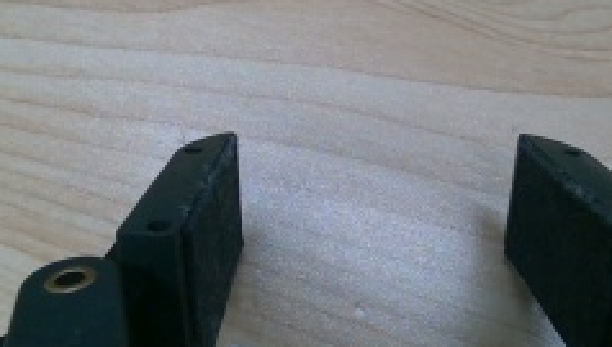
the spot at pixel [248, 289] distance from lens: 10.7 centimeters.
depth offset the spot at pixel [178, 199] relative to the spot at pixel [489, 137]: -4.5 centimeters.
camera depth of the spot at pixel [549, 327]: 10.2 centimeters.
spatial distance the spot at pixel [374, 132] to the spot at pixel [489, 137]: 2.5 centimeters.
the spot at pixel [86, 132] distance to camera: 12.4 centimeters.
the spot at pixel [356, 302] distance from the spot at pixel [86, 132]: 6.9 centimeters.
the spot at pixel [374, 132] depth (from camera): 12.1 centimeters.
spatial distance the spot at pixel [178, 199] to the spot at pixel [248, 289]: 3.8 centimeters.
